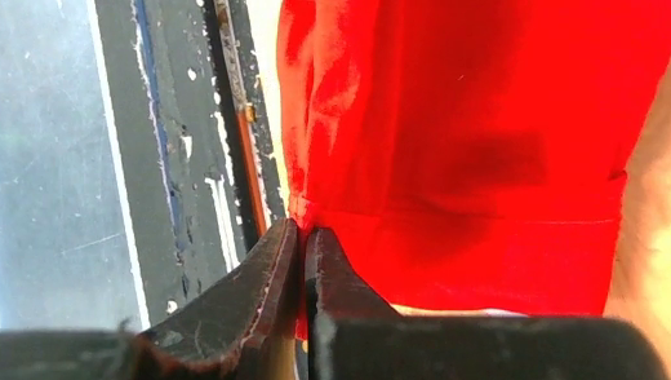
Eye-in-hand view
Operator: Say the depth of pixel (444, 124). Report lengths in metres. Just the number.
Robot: 0.183
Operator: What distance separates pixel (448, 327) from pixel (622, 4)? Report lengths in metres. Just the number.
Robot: 0.165
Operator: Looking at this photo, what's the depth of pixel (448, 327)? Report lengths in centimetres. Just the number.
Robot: 3.5
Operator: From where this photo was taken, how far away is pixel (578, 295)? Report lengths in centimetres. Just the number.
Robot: 17.5
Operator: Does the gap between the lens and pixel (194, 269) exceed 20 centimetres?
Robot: yes
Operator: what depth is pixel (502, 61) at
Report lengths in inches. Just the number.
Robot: 7.0
